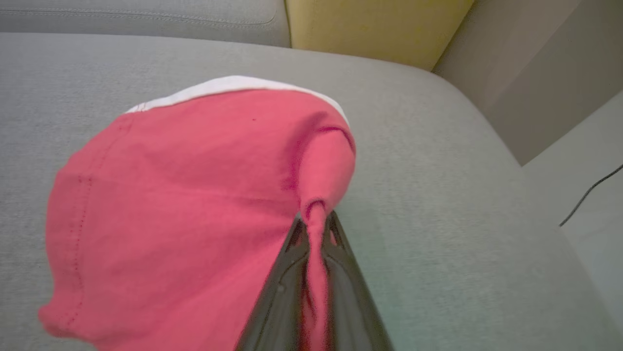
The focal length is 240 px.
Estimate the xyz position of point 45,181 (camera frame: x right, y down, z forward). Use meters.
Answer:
(-0.203, -0.010, 0.174)

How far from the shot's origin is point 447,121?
317 millimetres

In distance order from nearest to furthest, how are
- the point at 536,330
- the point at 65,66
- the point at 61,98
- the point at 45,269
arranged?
the point at 45,269 < the point at 536,330 < the point at 61,98 < the point at 65,66

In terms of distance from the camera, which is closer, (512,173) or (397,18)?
(512,173)

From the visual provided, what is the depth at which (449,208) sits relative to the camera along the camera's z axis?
0.747 feet

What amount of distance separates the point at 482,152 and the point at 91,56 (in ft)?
1.630

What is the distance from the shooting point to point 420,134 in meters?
0.286

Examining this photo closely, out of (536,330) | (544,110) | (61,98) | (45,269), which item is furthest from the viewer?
(544,110)

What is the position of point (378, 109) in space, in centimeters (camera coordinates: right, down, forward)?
(8.4, -10.7, 30.1)

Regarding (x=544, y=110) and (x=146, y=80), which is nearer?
(x=146, y=80)

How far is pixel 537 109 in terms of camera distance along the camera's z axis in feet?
1.289

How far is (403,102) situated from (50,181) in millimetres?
376

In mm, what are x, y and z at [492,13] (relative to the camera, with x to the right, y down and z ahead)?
(319, -321, 404)

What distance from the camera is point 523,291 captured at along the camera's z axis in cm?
19.3

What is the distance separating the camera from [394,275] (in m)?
0.183

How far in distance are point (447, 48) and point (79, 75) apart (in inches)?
23.91

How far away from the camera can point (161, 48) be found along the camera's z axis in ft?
1.027

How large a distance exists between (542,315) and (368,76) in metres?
0.338

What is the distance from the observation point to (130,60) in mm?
286

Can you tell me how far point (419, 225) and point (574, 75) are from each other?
0.377m

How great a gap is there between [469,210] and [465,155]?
0.083m

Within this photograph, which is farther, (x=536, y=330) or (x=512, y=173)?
(x=512, y=173)

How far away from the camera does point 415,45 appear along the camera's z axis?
44.3cm
